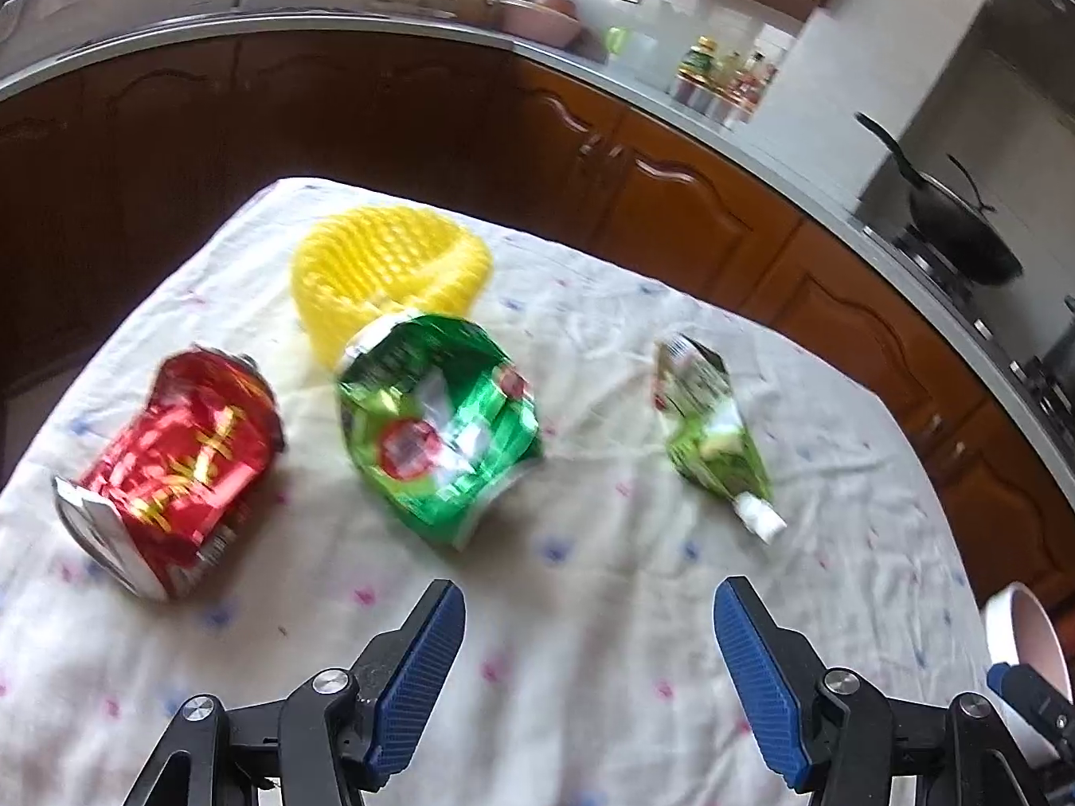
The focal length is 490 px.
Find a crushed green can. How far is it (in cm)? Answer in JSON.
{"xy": [442, 428], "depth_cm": 18.3}
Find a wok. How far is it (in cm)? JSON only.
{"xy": [959, 232], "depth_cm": 69.0}
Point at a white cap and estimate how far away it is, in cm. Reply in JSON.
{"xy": [760, 518], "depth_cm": 24.5}
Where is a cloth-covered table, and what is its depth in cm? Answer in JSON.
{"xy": [593, 734], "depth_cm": 16.6}
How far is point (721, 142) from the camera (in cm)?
77.3
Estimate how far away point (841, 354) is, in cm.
79.9
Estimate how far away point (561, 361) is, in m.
0.30
